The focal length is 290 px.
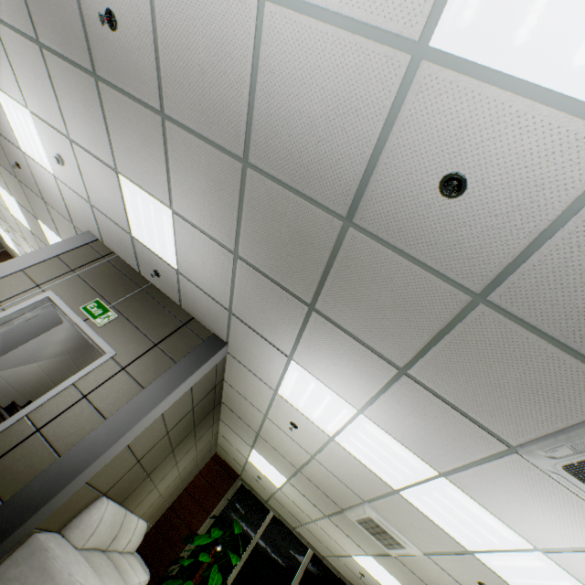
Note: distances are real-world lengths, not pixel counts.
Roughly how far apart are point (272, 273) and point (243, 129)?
1.28 metres

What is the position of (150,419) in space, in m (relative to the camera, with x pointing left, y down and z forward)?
(1.77, 1.58, 3.65)

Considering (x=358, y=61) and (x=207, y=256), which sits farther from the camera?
(x=207, y=256)

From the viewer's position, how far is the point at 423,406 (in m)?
2.67

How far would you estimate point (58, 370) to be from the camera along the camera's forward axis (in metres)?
6.31

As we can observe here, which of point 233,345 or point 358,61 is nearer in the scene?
point 358,61

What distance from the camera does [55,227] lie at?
6.40 m

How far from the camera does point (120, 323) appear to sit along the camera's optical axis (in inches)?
168

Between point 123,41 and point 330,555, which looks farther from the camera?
point 330,555

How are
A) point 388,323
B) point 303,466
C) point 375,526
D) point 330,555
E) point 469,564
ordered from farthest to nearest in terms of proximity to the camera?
point 330,555 > point 303,466 > point 375,526 > point 469,564 > point 388,323

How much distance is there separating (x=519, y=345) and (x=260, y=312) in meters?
2.41

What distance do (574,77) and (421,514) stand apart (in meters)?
4.48

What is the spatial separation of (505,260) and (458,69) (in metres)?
1.02

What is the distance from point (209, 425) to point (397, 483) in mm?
4194

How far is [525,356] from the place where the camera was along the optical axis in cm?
189

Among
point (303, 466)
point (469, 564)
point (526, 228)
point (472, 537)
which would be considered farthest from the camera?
point (303, 466)

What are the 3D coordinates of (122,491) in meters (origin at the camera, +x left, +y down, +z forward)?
(2.54, 2.98, 4.38)

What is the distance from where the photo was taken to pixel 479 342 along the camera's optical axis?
2.03 m

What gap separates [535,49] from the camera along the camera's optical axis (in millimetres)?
1208

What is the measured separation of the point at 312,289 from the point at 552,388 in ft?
6.02

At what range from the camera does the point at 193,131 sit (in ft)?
8.43

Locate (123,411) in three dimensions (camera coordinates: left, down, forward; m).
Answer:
(2.01, 1.42, 3.49)

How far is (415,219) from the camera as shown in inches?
72.7
